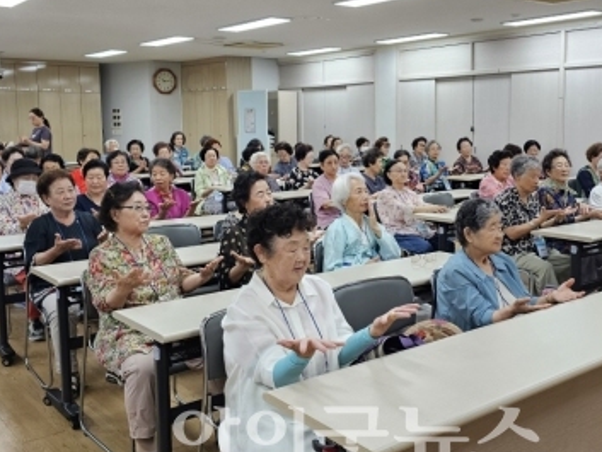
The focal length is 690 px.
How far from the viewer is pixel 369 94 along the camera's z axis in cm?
1257

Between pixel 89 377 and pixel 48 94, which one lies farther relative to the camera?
pixel 48 94

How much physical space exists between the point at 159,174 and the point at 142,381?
2.98 m

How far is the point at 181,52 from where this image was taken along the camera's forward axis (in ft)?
42.4

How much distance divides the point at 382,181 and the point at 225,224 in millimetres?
3036

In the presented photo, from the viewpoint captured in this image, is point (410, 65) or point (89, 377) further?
point (410, 65)

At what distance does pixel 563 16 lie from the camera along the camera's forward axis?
8.47 metres

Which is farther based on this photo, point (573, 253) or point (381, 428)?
point (573, 253)

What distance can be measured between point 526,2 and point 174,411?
6282mm

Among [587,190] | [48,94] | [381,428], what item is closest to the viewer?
[381,428]

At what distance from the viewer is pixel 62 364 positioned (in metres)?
3.67

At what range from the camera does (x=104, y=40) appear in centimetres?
1100

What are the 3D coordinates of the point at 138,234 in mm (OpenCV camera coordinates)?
(-730, 37, 3207)

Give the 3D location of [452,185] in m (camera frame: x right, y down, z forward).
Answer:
(2.07, -0.56, 9.27)

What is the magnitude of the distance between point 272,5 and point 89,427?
534 cm

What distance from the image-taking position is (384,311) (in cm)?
283

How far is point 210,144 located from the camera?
8408 mm

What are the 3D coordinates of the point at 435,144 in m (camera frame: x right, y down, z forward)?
(1.99, -1.21, 10.04)

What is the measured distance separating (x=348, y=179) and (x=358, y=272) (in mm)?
664

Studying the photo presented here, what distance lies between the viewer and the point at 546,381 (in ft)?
6.24

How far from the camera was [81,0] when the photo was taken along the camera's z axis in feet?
24.2

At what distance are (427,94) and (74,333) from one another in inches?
330

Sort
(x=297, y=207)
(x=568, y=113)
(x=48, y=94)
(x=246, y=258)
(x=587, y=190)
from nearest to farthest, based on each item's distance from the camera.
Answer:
(x=297, y=207)
(x=246, y=258)
(x=587, y=190)
(x=568, y=113)
(x=48, y=94)
